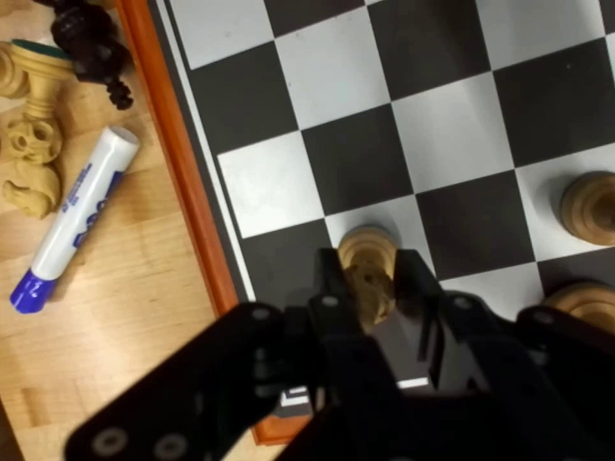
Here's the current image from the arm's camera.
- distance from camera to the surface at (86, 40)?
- 20.9 cm
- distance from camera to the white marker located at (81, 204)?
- 23.9 cm
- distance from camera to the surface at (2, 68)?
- 23.3 cm
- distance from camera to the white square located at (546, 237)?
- 20.4 cm
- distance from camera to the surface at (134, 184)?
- 25.0 cm
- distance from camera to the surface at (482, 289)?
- 21.2 cm
